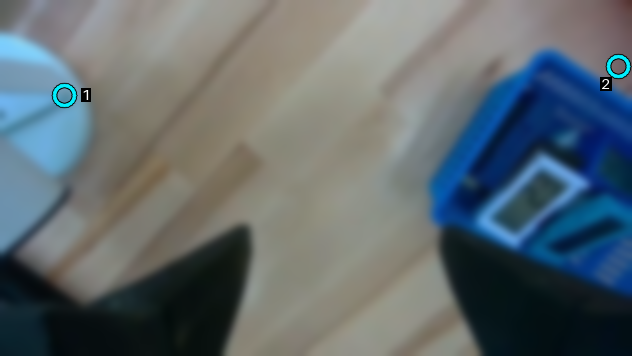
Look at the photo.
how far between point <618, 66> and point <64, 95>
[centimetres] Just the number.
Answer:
38.8
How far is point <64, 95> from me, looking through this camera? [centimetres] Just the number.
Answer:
21.4
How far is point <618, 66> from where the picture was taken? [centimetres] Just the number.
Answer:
22.8
